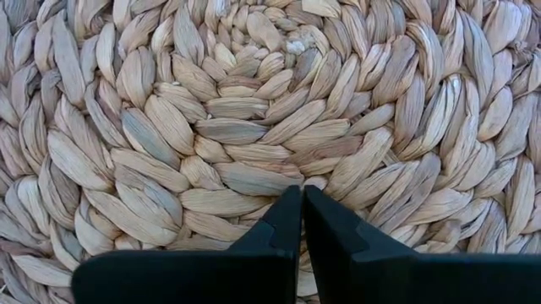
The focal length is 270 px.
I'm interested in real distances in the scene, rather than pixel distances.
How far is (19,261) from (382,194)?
162 millimetres

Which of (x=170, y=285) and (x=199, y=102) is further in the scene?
(x=199, y=102)

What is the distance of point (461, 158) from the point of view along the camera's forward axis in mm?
116

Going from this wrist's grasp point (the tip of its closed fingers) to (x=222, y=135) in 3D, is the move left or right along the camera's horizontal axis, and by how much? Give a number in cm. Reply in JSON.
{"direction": "left", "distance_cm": 3.2}

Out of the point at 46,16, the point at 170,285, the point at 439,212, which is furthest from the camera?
the point at 46,16

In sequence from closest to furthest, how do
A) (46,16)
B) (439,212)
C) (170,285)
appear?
(170,285) → (439,212) → (46,16)

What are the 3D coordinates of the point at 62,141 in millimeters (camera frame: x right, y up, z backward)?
(-100, 6, -128)

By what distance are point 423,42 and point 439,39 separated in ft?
0.036

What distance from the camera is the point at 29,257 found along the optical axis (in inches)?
4.72

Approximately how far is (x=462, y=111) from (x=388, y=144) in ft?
0.122

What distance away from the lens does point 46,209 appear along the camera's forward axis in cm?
12.3

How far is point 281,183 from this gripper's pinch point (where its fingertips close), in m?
0.011

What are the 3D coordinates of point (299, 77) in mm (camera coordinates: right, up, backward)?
(12, 36, -126)

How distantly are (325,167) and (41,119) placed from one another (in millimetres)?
138

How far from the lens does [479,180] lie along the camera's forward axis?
0.114 meters

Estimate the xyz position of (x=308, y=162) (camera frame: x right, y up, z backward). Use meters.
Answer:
(0.015, -0.003, -0.120)

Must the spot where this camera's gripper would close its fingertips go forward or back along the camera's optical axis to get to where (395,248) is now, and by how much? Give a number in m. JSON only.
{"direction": "back", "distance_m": 0.049}

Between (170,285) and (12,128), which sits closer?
(170,285)

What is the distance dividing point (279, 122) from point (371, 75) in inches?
1.87

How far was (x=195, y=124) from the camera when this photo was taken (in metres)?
0.127

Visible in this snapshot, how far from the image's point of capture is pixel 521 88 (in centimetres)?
12.0

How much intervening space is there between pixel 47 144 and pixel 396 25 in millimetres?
176

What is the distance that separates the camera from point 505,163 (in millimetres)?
116

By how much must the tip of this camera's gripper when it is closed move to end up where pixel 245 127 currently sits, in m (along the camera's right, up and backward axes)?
(-0.022, 0.031, -0.013)

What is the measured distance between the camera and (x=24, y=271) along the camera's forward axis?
0.120m

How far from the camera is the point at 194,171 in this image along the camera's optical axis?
0.119 m
